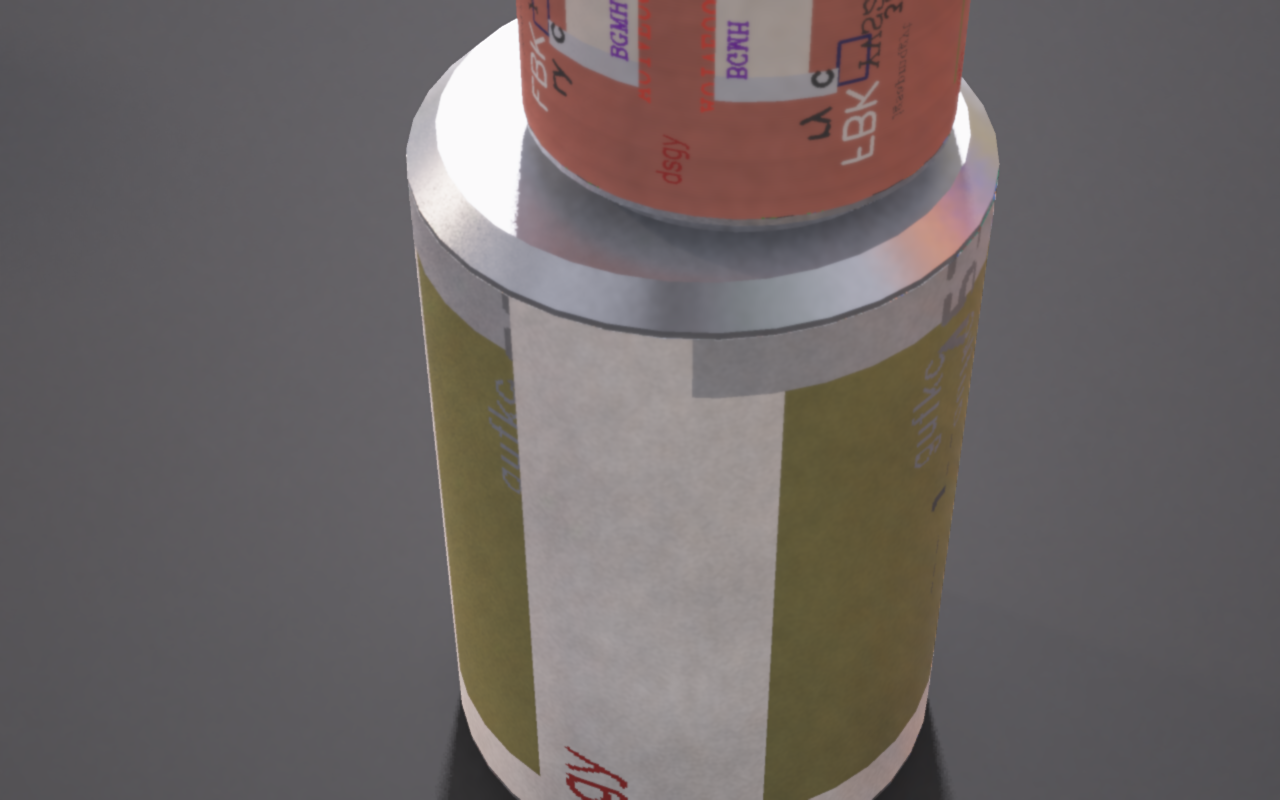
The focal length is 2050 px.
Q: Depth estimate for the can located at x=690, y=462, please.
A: 24.3 cm.
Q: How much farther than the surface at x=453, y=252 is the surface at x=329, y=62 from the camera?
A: 22.2 cm.
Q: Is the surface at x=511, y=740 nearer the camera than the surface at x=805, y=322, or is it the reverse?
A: The surface at x=805, y=322.
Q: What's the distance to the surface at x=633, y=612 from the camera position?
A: 26.3 cm.
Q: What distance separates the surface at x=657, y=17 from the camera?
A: 21.5 cm.
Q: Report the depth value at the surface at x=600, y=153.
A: 23.1 cm.
